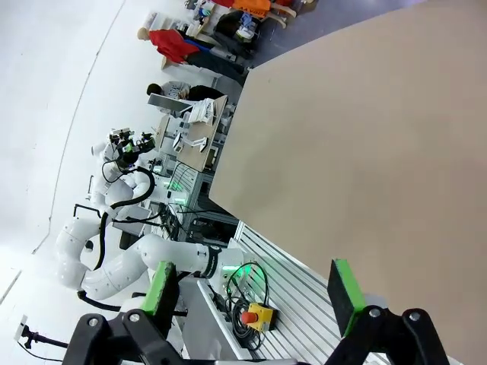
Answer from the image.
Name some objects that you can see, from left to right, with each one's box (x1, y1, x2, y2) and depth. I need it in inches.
wooden desk: [177, 96, 228, 172]; 89.4 in
wooden desk: [210, 0, 487, 364]; 19.1 in
yellow emergency stop box: [247, 303, 277, 332]; 30.5 in

